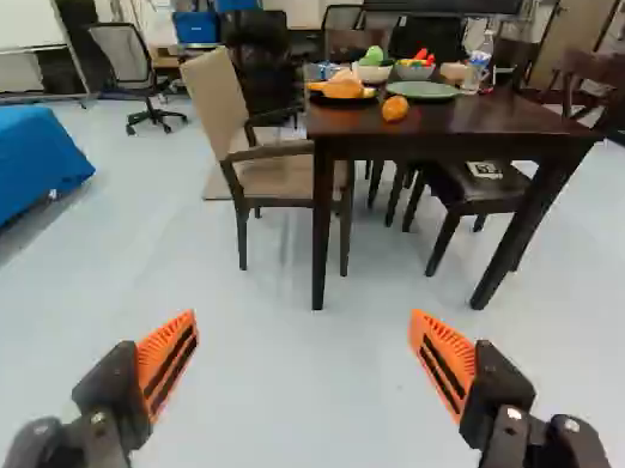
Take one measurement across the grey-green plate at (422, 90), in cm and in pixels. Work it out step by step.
Physical size ≈ 24.2 cm
Opposite edges: (388, 90), (459, 90)
Size in the image = 459 - 388 = 71 px
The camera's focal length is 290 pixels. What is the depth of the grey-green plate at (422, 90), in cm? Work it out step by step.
Distance = focal length * physical size / size in the image = 290 * 24.2 / 71 = 98.8 cm
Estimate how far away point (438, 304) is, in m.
1.17
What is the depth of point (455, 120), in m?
0.79
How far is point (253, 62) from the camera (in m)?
3.04
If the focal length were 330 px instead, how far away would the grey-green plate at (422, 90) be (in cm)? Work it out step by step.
Distance = focal length * physical size / size in the image = 330 * 24.2 / 71 = 112.5 cm
